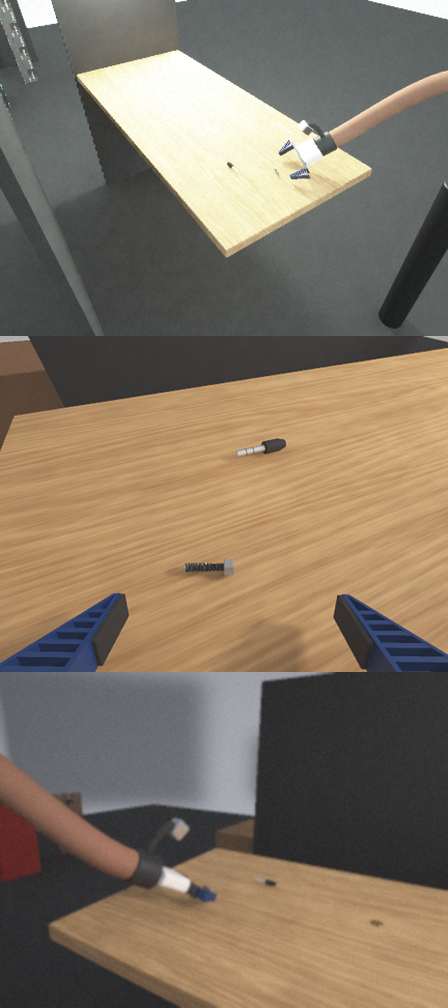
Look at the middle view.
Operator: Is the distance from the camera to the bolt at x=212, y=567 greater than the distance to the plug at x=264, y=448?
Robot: No
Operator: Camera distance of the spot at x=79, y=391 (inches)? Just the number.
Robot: 21.7
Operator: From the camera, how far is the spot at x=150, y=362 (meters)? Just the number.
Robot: 0.570
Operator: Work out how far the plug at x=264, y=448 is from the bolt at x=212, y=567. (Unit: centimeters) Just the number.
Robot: 13.3
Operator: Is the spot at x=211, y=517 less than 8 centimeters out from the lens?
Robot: No
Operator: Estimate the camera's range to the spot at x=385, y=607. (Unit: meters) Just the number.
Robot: 0.127
